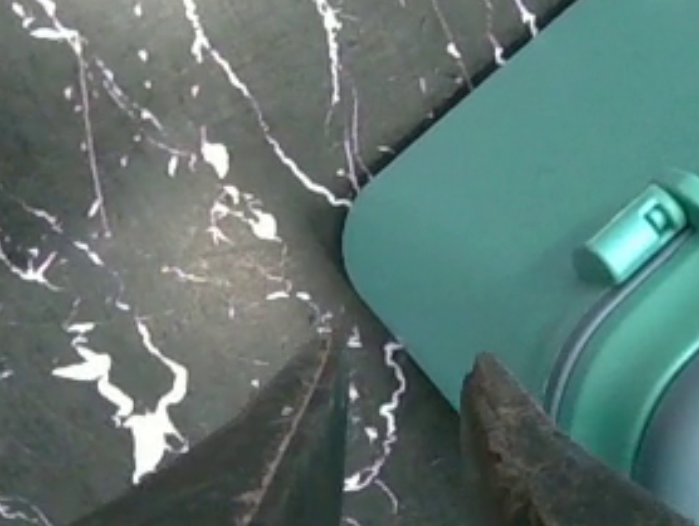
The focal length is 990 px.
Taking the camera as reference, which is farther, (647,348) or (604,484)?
(647,348)

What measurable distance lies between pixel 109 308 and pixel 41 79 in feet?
0.19

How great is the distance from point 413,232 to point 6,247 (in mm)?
100

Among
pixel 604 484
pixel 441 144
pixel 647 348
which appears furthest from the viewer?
pixel 441 144

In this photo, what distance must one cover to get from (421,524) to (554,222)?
0.507 ft

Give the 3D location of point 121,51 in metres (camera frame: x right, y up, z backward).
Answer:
(-0.054, 0.050, -0.237)

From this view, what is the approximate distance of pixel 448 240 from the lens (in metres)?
0.20

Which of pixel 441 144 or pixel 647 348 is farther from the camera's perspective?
pixel 441 144

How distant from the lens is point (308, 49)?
25.1 cm

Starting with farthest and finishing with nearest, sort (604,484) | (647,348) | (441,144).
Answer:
(441,144)
(647,348)
(604,484)

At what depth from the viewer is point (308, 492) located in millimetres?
97

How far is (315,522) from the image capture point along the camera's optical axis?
0.10 m

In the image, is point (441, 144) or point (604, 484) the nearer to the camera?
point (604, 484)

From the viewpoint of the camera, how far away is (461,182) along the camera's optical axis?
0.21 metres

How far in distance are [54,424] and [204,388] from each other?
3.9cm

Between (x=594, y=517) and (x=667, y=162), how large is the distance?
0.09 meters

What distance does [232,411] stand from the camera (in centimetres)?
26.9

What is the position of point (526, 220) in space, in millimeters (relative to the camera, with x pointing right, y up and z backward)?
(32, 8, -178)

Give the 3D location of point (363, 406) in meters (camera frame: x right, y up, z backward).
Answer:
(0.004, -0.040, -0.281)

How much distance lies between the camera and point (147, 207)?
24.9 cm

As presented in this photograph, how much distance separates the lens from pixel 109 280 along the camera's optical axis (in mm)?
250

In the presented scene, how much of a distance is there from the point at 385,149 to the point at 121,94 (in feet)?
0.23

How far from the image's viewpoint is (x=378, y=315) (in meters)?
0.27
